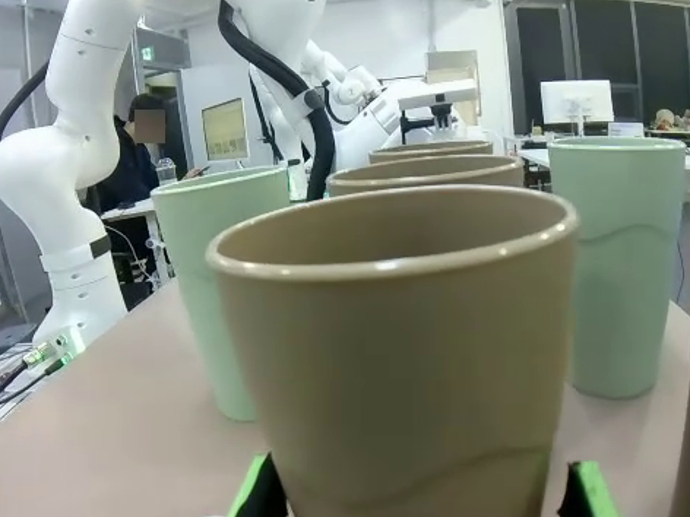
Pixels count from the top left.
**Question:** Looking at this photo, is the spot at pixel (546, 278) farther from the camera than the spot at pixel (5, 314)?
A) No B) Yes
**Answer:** A) No

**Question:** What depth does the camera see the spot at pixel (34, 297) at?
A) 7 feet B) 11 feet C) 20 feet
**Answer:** B) 11 feet

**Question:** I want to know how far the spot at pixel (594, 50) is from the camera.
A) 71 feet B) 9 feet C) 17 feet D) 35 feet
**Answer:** C) 17 feet

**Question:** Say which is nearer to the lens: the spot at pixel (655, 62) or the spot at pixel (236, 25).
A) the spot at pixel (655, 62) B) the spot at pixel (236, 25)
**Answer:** B) the spot at pixel (236, 25)

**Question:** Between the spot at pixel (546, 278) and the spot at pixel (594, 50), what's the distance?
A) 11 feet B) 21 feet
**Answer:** B) 21 feet

